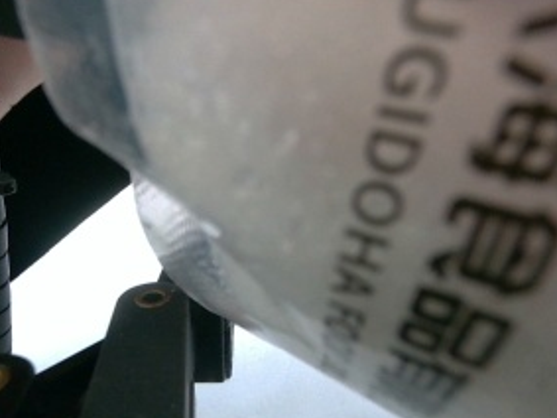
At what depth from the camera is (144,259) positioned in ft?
1.04

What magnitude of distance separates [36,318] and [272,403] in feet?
0.69

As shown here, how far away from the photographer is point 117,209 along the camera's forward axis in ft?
1.22

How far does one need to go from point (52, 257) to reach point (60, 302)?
2.33 inches

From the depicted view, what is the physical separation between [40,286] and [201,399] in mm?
195

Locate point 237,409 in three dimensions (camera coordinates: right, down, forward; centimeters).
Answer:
(-2.1, 10.3, 21.9)

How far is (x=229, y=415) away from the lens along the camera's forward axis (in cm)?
21.9

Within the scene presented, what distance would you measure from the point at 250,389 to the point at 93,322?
136 mm

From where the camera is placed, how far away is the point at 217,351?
0.09 metres

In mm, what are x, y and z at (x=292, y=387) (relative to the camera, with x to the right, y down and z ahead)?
(7, 90, 217)

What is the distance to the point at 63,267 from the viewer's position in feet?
1.14

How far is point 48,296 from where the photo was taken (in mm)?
329

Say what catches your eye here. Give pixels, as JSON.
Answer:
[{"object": "packet", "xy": [353, 170]}]

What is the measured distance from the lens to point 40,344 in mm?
300

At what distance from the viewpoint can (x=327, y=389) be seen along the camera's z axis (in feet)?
0.69
